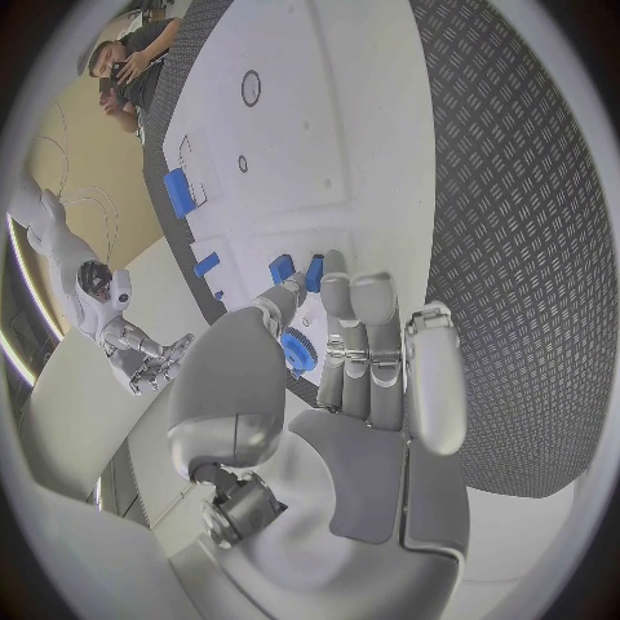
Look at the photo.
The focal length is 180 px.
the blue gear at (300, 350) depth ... 8.5 inches.
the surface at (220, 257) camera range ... 9.1 inches.
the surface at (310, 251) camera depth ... 5.3 inches.
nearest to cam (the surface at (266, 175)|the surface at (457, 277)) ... The surface at (457, 277).
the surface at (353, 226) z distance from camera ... 4.3 inches.
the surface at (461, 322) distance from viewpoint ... 4.1 inches.
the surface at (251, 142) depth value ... 4.3 inches.
